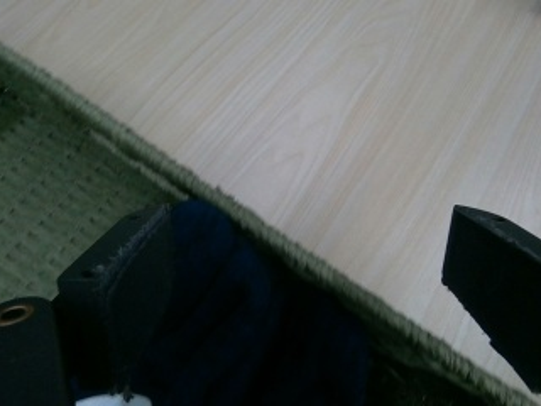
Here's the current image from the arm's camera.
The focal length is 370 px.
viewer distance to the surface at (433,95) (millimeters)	302
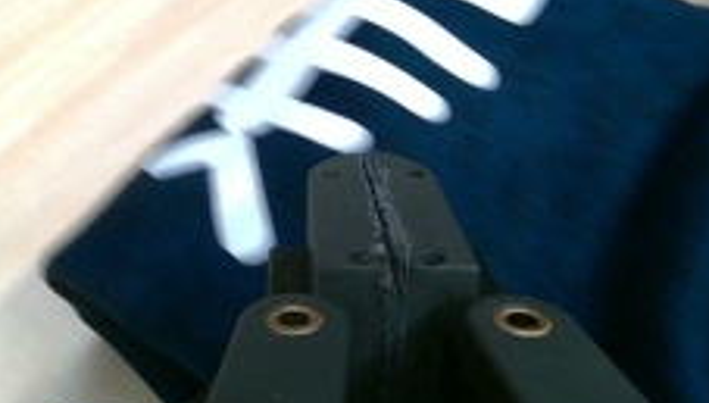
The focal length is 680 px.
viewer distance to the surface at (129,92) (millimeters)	210
